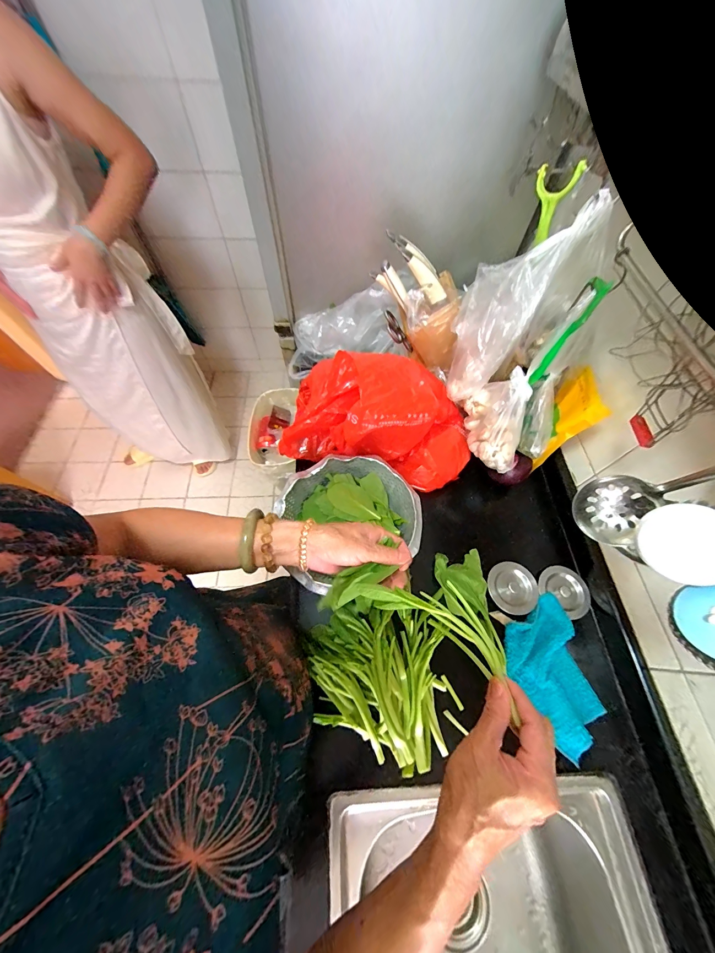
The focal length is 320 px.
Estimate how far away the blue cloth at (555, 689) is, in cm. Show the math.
Opposite edges: (509, 623), (591, 746)
Real size ≈ 23.6 cm
Apparent size = √((591 - 509)² + (746 - 623)²) = 148 px
Depth = focal length × real size / apparent size = 320 × 23.6 / 148 = 51.0 cm
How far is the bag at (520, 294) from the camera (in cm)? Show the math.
Opposite edges: (610, 192), (447, 382)
Real size ≈ 37.5 cm
Apparent size = √((610 - 447)² + (382 - 192)²) = 250 px
Depth = focal length × real size / apparent size = 320 × 37.5 / 250 = 48.0 cm
